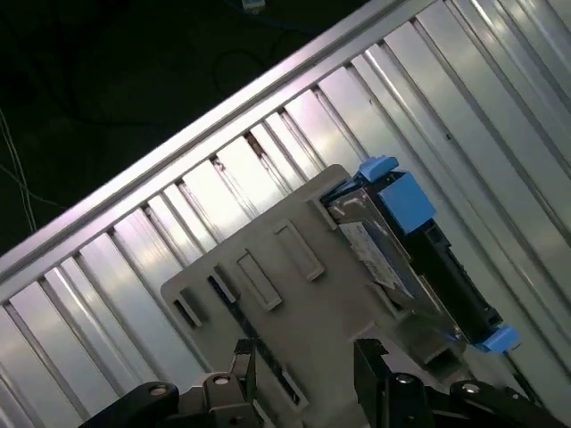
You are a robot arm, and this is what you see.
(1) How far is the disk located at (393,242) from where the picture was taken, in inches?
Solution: I'd estimate 7.5 inches.
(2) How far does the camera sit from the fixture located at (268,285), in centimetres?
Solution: The fixture located at (268,285) sits about 32.0 centimetres away.
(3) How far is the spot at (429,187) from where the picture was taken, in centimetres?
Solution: Depth: 34.2 centimetres.
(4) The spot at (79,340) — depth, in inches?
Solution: I'd say 13.0 inches.
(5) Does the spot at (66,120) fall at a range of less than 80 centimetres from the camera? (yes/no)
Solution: No.
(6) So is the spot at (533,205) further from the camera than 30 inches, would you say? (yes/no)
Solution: No.
